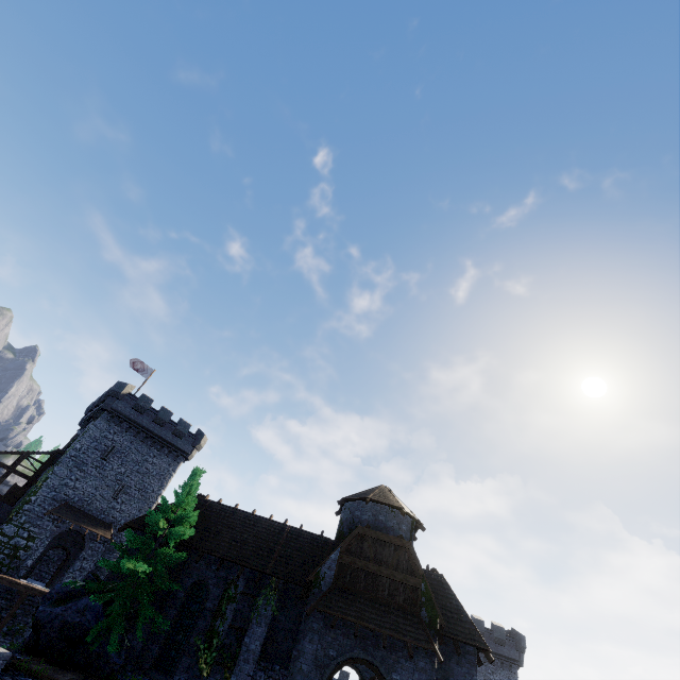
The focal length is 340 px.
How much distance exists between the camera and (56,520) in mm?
29812

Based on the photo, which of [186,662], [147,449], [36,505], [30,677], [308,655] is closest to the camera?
[30,677]

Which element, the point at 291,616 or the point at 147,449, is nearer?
the point at 291,616

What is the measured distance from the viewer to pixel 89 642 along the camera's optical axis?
15211mm

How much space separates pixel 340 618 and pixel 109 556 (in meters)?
26.8

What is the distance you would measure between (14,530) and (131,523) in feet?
51.3

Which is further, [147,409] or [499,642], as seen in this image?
[499,642]

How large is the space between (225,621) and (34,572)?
28.9 m

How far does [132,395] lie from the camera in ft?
121

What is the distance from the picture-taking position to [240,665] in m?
17.2

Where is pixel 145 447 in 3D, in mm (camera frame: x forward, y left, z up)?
(36562, 20966, -11597)

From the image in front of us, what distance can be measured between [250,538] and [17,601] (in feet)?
62.9

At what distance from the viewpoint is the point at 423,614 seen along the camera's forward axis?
1673 cm

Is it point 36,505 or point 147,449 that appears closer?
point 36,505

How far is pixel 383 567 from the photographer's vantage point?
1802 centimetres

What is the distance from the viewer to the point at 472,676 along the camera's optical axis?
17.5 metres

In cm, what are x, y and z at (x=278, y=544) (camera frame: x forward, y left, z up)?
(2175, 391, -1308)

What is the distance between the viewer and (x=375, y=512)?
2302cm

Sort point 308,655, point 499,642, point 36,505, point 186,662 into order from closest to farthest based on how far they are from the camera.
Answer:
point 308,655
point 186,662
point 36,505
point 499,642

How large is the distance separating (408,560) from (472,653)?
5.84 m

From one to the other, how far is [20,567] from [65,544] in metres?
3.21

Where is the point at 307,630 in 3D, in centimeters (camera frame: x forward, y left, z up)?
(1612, 154, -1378)

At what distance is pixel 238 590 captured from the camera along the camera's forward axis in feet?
63.6
